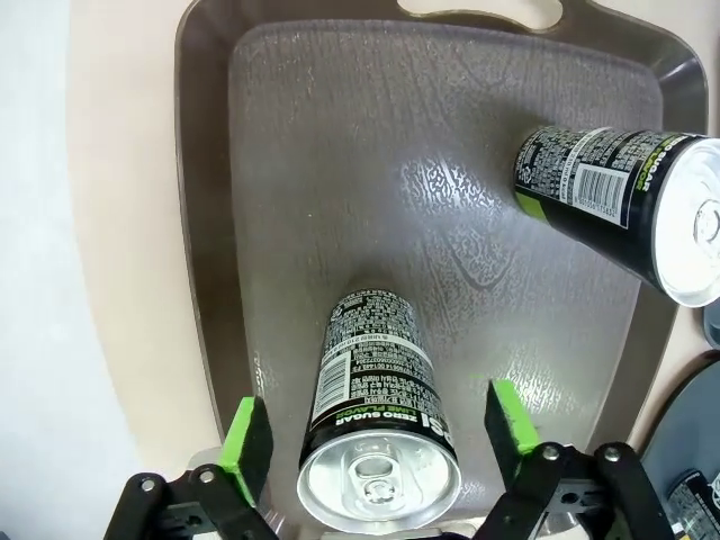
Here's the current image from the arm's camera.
Give me the depth of the surface at (287, 178). No need to be exact. -> About 0.20 m.
quick check: the surface at (496, 431) or the surface at (539, 137) closer to cam? -> The surface at (496, 431).
Okay, the surface at (586, 90) versus the surface at (696, 254): which one's closer to the camera? -> The surface at (696, 254).
Find the distance between the surface at (591, 360) and the camera. No need to be exact. -> About 0.24 m.
Determine whether the surface at (289, 294) is located at a distance greater than 0.34 m from the camera. (Y/N) -> N.
If I drew a straight line from the surface at (289, 294) to the surface at (287, 178), how long would it be? No need to be exact. -> About 0.06 m.
Between the surface at (539, 137) and the surface at (586, 90), how far is it? No need to be exact. -> About 0.05 m.
dist the surface at (696, 254) to the surface at (591, 360)? No need to be exact. -> About 0.17 m.
